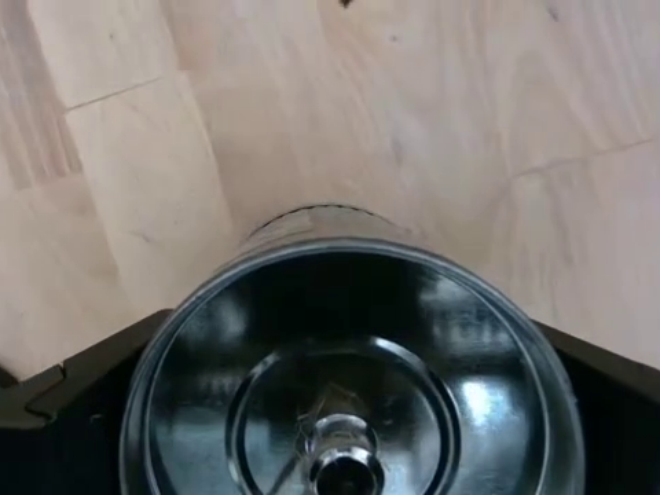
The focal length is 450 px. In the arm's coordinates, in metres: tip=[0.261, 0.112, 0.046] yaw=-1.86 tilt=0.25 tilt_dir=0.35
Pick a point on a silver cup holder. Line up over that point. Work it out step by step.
Silver cup holder: pixel (351, 371)
Where the gripper would land: (329, 326)
Gap right in the image: about 0.005 m
Gap up in the image: about 0.005 m (measured in the arm's xy plane; from this camera angle, the point appears below the landing spot)
Image right, in the arm's axes = (cos(yaw), sin(yaw)) = (cos(-1.86), sin(-1.86)) = (-0.285, -0.958)
Image up, in the arm's axes = (-sin(yaw), cos(yaw)) = (0.958, -0.285)
Move = gap right * image right + gap up * image up = 0.005 * (-0.285, -0.958) + 0.005 * (0.958, -0.285) = (0.003, -0.006) m
Target = tip + move = (0.261, 0.112) + (0.003, -0.006) = (0.264, 0.106) m
Distance to move = sqrt(0.003^2 + (-0.006)^2) = 0.007 m
Lined up already (within 0.02 m)? 0.007 < 0.02, so yes
